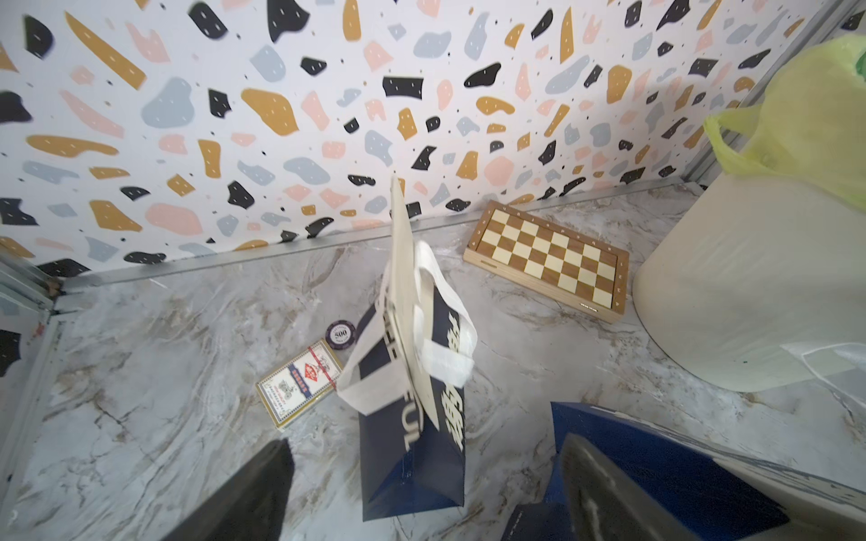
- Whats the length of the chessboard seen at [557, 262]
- 23.2 cm.
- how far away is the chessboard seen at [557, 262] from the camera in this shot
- 45.4 cm.
